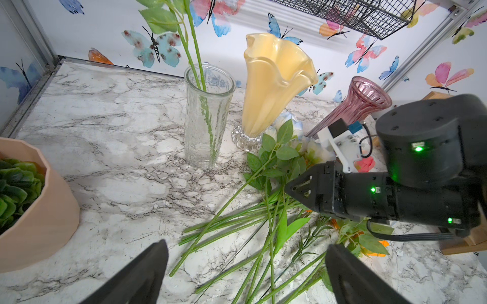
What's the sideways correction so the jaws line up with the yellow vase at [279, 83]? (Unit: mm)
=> right 56 millimetres
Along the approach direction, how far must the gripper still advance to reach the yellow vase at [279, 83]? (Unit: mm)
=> 236 millimetres
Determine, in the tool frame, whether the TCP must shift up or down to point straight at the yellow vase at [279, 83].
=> up
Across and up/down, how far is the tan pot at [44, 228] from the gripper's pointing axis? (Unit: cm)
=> left 24.7 centimetres and down 8.1 centimetres
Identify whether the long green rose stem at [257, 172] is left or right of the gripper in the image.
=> right
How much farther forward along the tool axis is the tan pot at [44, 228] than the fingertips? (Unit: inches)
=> 3.4 inches
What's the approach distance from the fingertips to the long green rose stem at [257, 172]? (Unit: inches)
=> 10.4 inches
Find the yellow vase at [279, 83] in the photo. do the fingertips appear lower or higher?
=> lower
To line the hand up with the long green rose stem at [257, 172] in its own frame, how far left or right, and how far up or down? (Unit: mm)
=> right 27 millimetres and down 120 millimetres
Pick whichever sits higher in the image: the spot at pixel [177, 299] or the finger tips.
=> the finger tips
